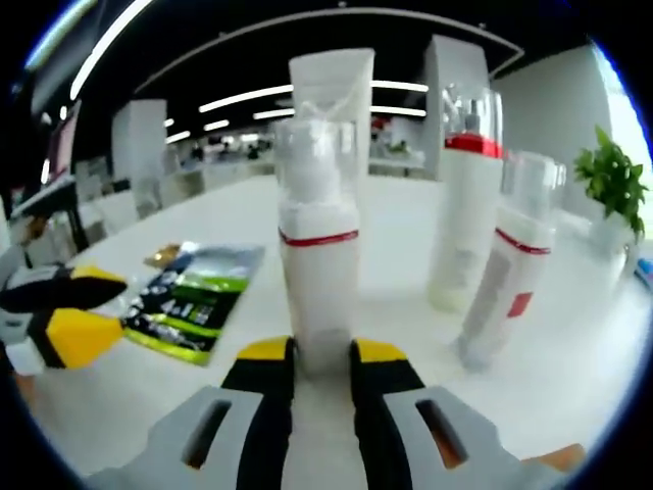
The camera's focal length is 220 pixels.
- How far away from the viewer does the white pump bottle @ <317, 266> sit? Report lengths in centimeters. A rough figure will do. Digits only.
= 8
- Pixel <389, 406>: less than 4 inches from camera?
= Yes
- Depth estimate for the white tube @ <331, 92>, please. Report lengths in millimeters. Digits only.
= 111
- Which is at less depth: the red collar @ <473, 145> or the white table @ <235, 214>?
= red collar
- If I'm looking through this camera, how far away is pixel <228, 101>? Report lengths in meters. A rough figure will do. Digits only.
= 3.54
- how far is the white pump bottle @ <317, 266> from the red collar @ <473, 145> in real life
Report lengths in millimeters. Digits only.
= 122
